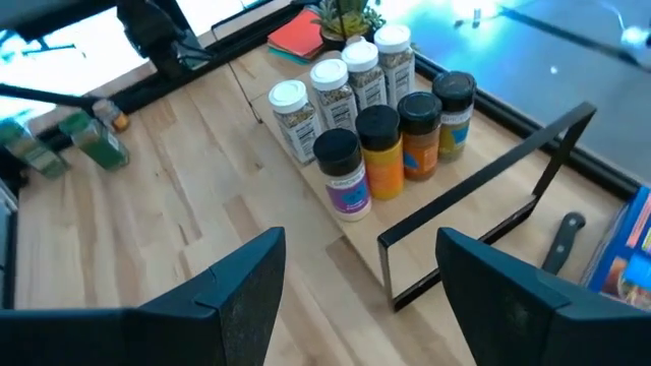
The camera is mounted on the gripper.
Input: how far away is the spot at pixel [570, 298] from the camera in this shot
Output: Around 6.1 cm.
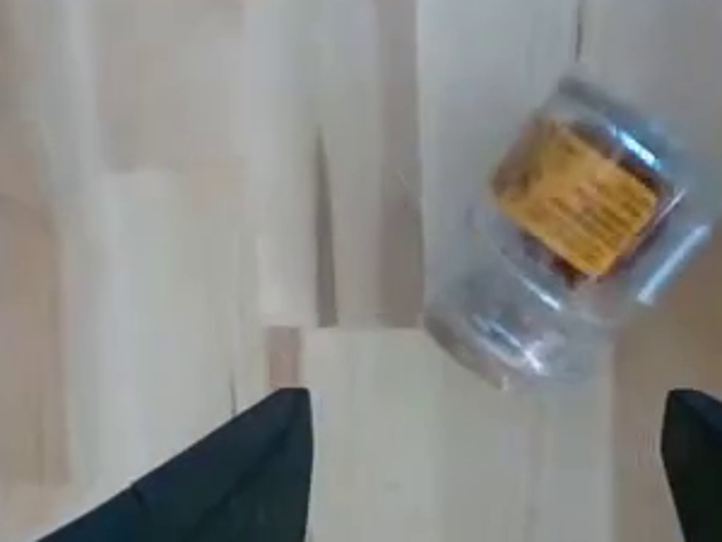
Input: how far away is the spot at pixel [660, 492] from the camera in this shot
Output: Around 17.4 cm.
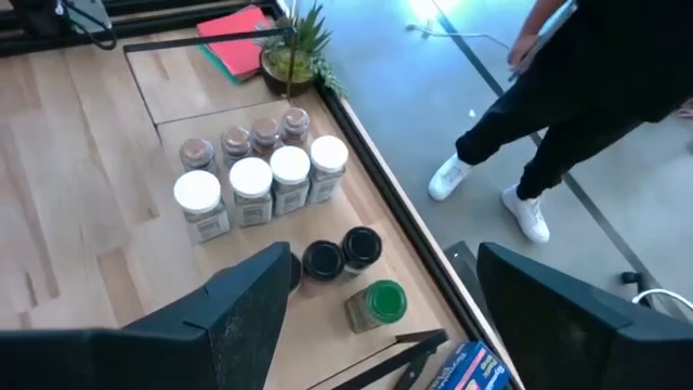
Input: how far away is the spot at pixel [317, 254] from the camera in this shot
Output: Around 36.6 cm.
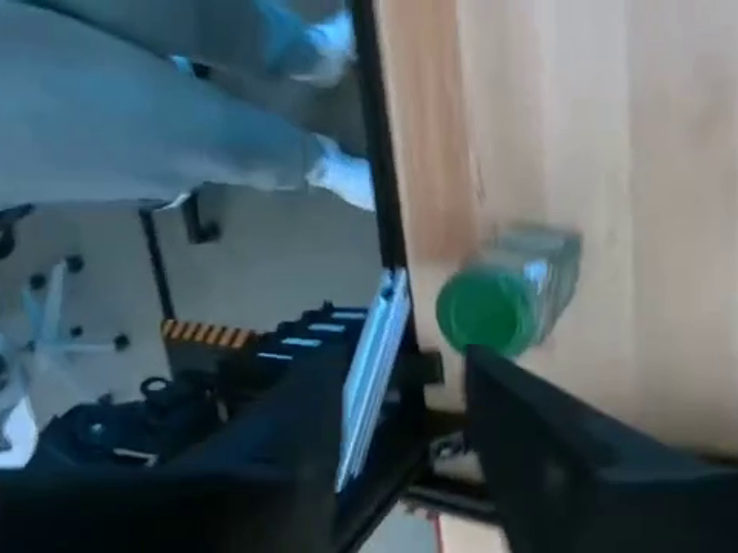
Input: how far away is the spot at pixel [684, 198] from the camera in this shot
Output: Around 25.9 cm.
